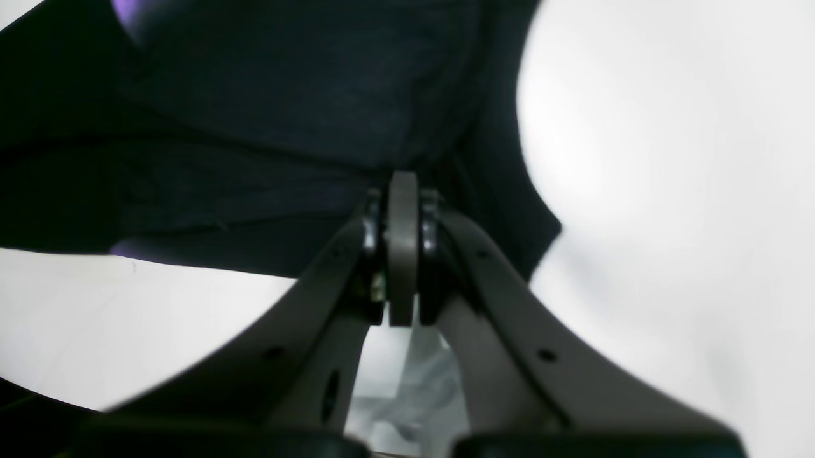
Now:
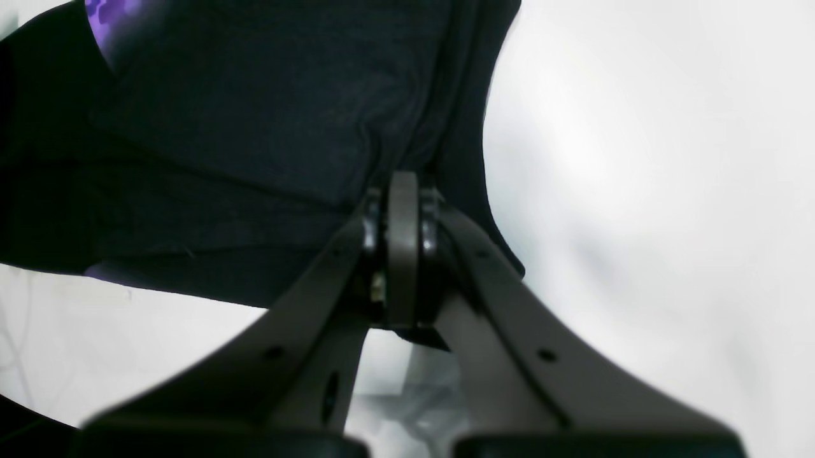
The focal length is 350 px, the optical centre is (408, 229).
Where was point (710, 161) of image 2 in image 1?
[703, 142]
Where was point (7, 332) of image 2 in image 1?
[2, 311]
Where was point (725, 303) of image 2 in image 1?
[716, 277]
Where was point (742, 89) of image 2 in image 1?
[733, 73]
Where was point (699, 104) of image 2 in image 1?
[693, 86]
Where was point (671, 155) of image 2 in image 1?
[666, 135]
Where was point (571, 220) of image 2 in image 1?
[571, 197]
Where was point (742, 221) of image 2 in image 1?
[733, 198]
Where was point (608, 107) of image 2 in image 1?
[607, 89]
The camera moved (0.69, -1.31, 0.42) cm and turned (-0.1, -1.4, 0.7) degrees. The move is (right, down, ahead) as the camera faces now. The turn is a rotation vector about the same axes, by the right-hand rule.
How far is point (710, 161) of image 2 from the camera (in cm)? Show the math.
In image 1: (703, 142)
Lens distortion: small
With the camera's turn undone = (703, 142) rotated by (0.1, 1.4, -0.7) degrees = (717, 136)
Disparity in y = 136 - 161 = -25 px
Pixels from centre = 136 - 229 = -93 px
Depth = (focal length * move down - pixels from centre * move ahead) / disparity = (350 * (-1.31) - (-93) * 0.42) / (-25) = (-458.5 - (-39.06)) / (-25) = -419.44 / (-25) = 16.8 cm
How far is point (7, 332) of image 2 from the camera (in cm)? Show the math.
In image 1: (2, 311)
Lens distortion: too large to triangulate
Depth ~ 25.3 cm
